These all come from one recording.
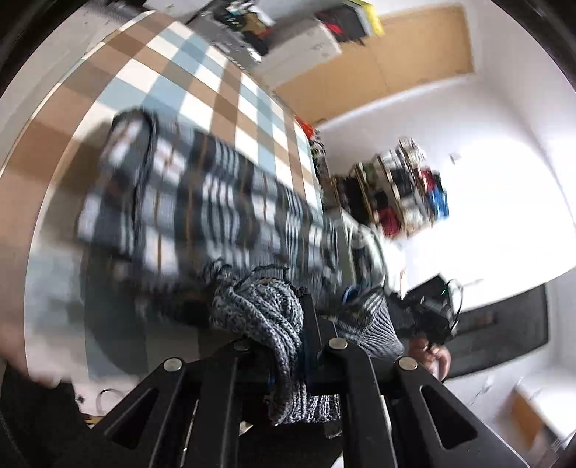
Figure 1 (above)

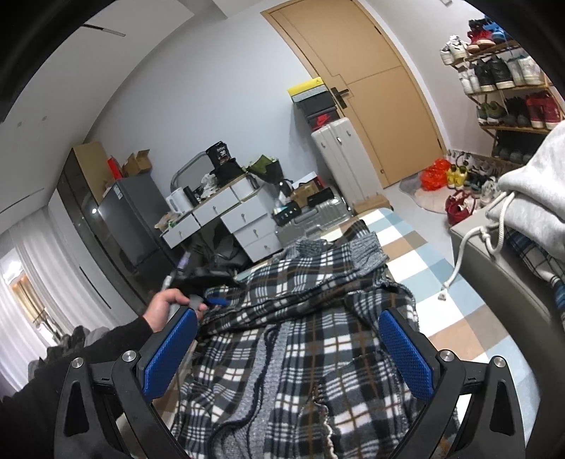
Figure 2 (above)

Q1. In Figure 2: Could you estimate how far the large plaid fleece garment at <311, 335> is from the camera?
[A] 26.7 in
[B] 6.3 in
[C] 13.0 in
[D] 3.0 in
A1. C

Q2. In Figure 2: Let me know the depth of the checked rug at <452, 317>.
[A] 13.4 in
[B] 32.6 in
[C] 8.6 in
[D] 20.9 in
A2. C

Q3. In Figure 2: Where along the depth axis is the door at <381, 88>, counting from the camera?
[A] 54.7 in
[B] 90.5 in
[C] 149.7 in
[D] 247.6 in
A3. A

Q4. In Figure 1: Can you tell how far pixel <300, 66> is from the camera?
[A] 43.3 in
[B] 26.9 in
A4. A

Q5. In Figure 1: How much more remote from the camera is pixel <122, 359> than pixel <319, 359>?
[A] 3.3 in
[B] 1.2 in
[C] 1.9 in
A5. C

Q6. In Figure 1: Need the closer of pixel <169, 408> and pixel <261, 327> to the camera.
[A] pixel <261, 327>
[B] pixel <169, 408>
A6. B

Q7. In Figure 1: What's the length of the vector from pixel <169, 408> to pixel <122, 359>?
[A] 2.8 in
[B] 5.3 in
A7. B

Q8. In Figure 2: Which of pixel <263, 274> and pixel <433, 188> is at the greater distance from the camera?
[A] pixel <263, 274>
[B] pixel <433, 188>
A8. B

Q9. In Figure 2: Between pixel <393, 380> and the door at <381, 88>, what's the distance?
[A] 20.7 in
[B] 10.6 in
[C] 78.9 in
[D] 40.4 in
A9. C

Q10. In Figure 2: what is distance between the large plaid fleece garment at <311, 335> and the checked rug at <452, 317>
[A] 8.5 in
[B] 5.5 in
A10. A

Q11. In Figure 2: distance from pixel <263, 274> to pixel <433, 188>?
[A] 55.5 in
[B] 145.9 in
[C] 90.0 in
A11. A

